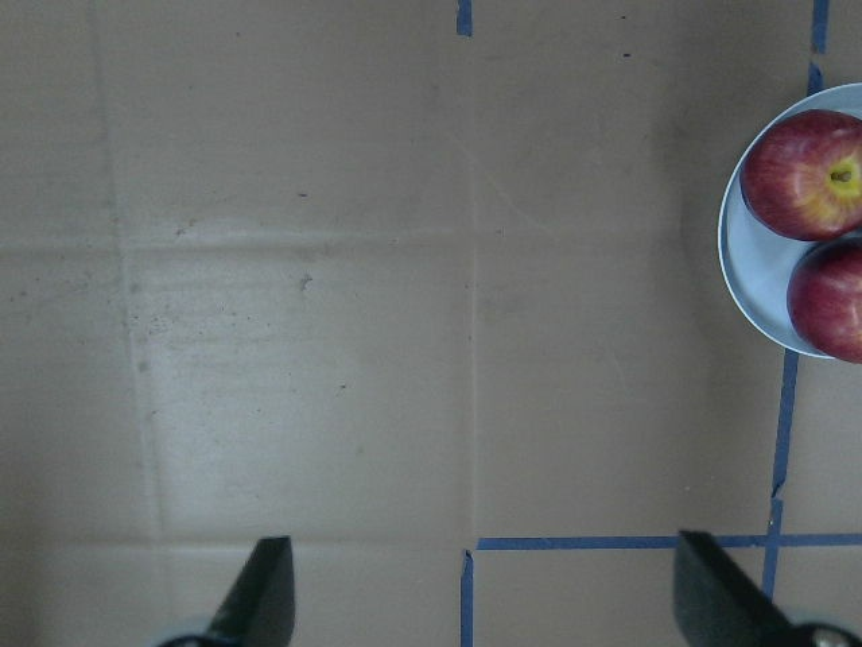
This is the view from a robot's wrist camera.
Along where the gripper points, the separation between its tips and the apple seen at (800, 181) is 22.0 centimetres.
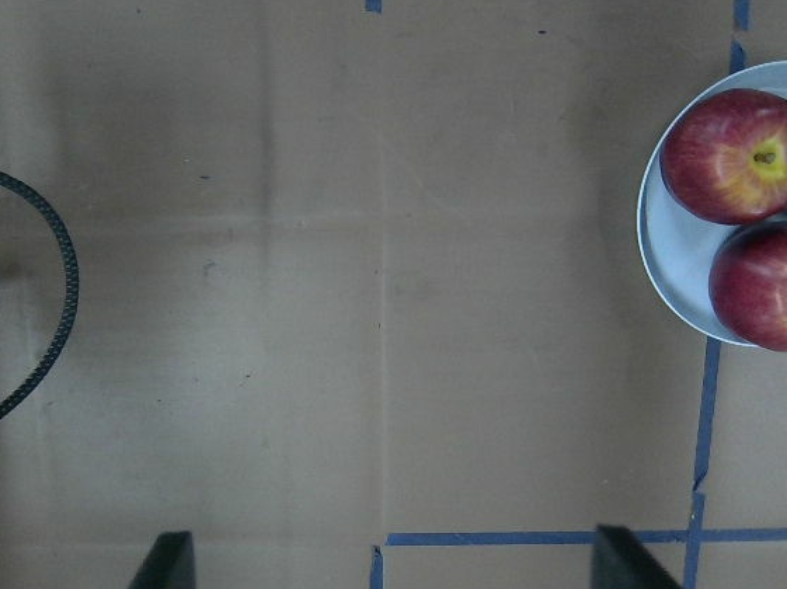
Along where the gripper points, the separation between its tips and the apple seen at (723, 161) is 22.2 centimetres.
